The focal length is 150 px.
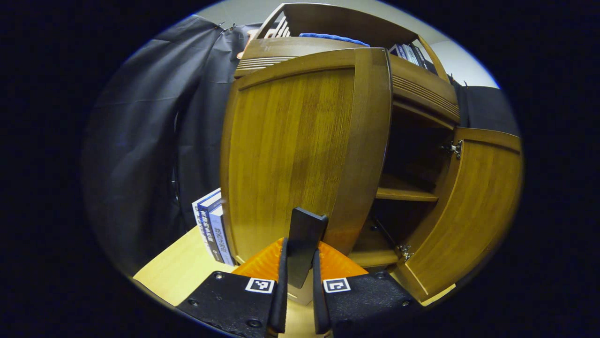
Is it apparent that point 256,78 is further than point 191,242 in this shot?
No

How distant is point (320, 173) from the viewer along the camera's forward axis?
0.130 m

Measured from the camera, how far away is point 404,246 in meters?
0.342

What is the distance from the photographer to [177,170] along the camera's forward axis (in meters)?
0.472

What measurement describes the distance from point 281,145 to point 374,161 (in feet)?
0.312

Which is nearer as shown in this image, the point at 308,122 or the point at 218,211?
the point at 308,122

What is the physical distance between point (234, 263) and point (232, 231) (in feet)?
0.689

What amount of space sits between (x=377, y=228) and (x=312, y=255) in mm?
564

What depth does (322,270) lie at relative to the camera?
7.9cm

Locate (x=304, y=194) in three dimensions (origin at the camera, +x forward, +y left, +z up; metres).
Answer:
(0.144, -0.004, -0.025)

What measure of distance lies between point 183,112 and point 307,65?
58.0 cm

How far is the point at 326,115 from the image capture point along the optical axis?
119 mm

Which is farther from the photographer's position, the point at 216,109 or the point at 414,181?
the point at 216,109

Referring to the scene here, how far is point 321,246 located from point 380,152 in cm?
9.7

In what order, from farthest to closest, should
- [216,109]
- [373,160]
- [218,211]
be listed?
1. [216,109]
2. [218,211]
3. [373,160]

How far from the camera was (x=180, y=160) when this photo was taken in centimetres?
46.7

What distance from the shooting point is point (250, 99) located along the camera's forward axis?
17.7 cm

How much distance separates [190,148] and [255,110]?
0.508m

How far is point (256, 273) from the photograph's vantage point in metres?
0.073

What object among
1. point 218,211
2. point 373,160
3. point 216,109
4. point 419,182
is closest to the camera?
point 373,160

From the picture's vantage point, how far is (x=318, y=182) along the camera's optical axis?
132 mm

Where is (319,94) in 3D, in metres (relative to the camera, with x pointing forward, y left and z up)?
(0.119, -0.018, 0.080)

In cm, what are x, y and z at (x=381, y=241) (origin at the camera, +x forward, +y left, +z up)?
(44.5, -30.4, -29.5)
